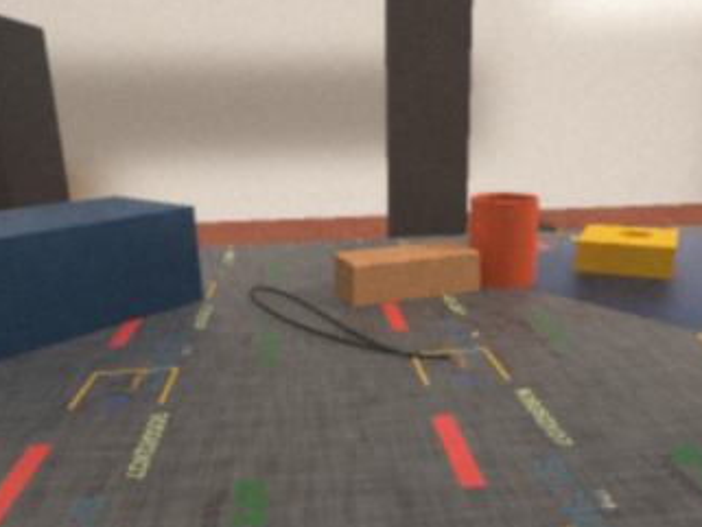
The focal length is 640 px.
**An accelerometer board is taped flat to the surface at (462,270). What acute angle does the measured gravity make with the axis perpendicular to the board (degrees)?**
~90 deg

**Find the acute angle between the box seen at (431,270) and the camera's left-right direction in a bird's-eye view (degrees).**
~19 deg

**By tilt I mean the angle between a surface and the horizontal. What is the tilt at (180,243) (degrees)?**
~90 deg

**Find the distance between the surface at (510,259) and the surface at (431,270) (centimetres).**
~8.6 centimetres

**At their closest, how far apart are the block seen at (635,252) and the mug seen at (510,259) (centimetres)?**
~5.9 centimetres

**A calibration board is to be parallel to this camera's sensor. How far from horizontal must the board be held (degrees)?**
~76 deg

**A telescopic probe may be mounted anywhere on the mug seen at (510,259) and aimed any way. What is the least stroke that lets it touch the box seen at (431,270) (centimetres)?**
~0.8 centimetres

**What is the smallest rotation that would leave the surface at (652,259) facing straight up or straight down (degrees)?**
~90 deg

